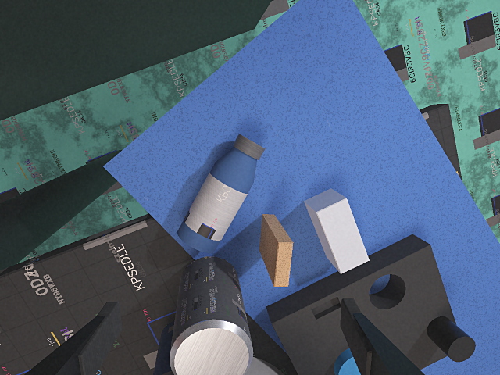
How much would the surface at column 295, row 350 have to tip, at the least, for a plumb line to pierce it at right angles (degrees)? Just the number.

0

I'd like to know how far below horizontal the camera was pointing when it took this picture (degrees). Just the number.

75

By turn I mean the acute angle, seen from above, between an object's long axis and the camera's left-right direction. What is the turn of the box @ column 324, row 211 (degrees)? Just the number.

66

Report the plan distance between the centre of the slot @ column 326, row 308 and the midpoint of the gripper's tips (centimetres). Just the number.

17

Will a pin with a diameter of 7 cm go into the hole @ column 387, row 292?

no

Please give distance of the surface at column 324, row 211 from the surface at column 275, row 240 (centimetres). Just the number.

6

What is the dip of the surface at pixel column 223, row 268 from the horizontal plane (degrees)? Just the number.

90

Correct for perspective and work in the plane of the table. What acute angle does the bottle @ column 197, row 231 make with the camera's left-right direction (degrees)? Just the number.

60

